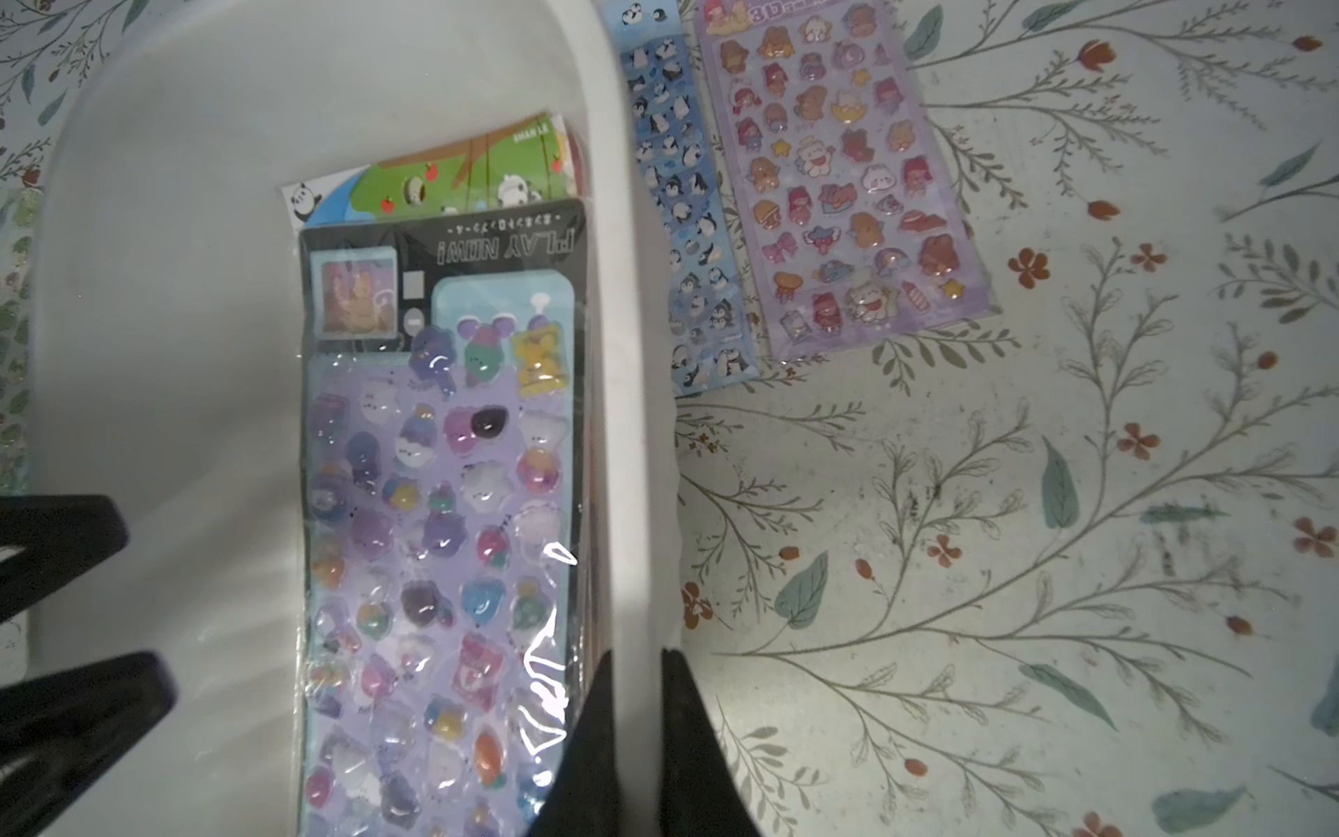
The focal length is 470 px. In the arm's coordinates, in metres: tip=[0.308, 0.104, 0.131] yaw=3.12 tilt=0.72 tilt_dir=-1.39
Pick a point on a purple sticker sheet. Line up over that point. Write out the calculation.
Purple sticker sheet: at (867, 268)
Spot straight below the gripper: (695, 599)
Gap right in the picture ≈ 0.084 m
Gap up in the picture ≈ 0.142 m
Picture right, in the arm's axes = (cos(yaw), sin(yaw)) = (cos(3.12), sin(3.12)) = (-1.000, 0.022)
Picture up, in the arm's axes = (-sin(yaw), cos(yaw)) = (-0.022, -1.000)
Move = gap right × picture right + gap up × picture up = 0.084 × (-1.000, 0.022) + 0.142 × (-0.022, -1.000) = (-0.087, -0.140) m
Target = tip + move = (0.308, 0.104) + (-0.087, -0.140) = (0.221, -0.036) m
Distance to move = √((-0.087)² + (-0.140)²) = 0.165 m
Lined up before moving (within 0.02 m)? 0.165 ≥ 0.02, so no
